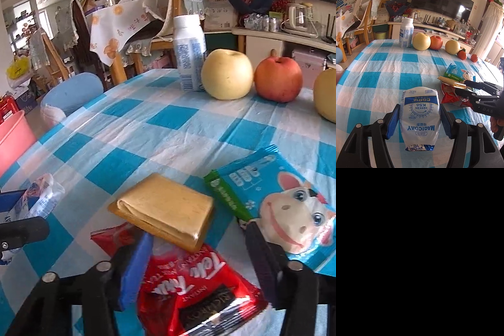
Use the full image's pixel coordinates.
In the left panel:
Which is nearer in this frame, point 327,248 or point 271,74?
point 327,248

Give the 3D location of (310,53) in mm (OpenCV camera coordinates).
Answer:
(804, -703, 805)

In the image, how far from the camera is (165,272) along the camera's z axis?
107mm

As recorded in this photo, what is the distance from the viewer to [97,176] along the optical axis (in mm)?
215

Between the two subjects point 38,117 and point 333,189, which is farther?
point 38,117

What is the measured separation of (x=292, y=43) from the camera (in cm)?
87.9

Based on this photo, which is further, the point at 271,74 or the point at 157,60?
the point at 157,60

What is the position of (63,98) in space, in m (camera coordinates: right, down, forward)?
(-0.386, -0.248, 0.616)

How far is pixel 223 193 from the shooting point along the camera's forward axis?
0.145 meters

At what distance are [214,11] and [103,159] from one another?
1502 mm

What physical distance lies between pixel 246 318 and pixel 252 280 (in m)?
0.030

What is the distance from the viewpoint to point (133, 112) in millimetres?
309

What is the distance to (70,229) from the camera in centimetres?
17.0

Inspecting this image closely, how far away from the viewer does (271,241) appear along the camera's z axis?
10.2 cm

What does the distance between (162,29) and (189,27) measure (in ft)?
3.623

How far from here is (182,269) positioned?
109mm

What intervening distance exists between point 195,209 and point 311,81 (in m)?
1.248
